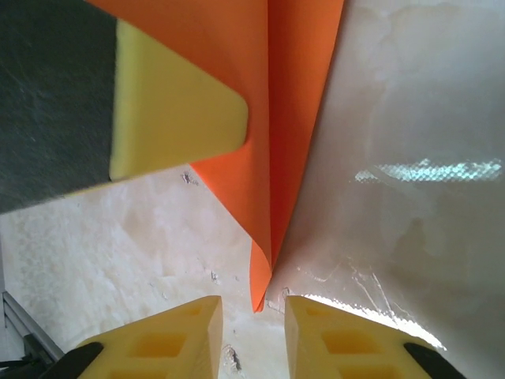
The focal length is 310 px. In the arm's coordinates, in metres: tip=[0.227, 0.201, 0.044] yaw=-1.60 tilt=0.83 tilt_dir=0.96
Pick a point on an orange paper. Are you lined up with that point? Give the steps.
Orange paper: pixel (279, 62)
Spot straight below the gripper: (317, 281)
Gap right in the image ≈ -0.008 m
Gap up in the image ≈ 0.082 m
Image right, in the arm's axes = (cos(yaw), sin(yaw)) = (cos(-1.60), sin(-1.60)) = (-0.029, -1.000)
Image up, in the arm's axes = (-sin(yaw), cos(yaw)) = (1.000, -0.029)
Move = gap right * image right + gap up * image up = -0.008 * (-0.029, -1.000) + 0.082 * (1.000, -0.029) = (0.082, 0.006) m
Goal = tip + move = (0.227, 0.201) + (0.082, 0.006) = (0.309, 0.207) m
Distance to move = sqrt(0.082^2 + 0.006^2) = 0.082 m
Lined up (within 0.02 m)? 0.082 >= 0.02, so no
